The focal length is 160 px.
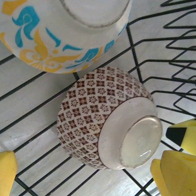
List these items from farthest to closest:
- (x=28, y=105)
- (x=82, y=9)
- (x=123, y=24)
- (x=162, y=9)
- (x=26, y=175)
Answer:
(x=162, y=9)
(x=26, y=175)
(x=28, y=105)
(x=123, y=24)
(x=82, y=9)

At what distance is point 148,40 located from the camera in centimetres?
23.3

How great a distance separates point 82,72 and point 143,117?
0.090 meters

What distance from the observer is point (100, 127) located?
13.4 centimetres

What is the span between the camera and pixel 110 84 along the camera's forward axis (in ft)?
0.485

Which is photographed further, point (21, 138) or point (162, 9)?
point (162, 9)

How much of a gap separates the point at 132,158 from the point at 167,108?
0.586 feet

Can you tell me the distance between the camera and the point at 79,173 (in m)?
0.237

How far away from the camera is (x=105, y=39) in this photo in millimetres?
117

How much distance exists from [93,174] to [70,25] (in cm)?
22.0

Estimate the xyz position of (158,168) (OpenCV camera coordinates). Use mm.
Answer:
(51, 60, 140)

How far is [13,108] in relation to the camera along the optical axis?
16.2 cm

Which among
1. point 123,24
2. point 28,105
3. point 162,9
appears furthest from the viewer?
point 162,9

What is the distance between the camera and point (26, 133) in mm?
177

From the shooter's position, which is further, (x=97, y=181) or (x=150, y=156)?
(x=97, y=181)

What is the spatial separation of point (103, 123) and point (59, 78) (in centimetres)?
7.9

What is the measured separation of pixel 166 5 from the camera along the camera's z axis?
0.235 m

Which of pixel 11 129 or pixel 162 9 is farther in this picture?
pixel 162 9

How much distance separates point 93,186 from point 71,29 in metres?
0.250

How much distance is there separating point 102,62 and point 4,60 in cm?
11.1

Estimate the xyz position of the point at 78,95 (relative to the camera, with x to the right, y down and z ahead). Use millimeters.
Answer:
(-18, -2, 147)

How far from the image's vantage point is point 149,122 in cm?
14.2

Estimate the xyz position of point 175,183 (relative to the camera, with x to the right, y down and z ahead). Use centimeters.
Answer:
(3.8, 4.2, 8.2)
